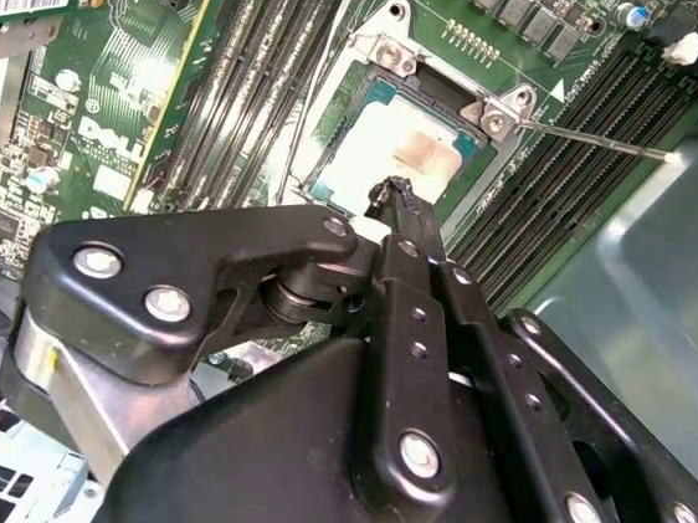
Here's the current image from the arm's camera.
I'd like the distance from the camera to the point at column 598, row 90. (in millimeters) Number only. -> 172
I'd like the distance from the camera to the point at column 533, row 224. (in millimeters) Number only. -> 204
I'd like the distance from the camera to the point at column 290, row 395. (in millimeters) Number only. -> 74
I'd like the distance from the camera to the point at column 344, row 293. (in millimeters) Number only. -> 116
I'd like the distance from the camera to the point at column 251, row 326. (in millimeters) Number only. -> 110
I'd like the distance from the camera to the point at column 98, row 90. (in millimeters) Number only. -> 187
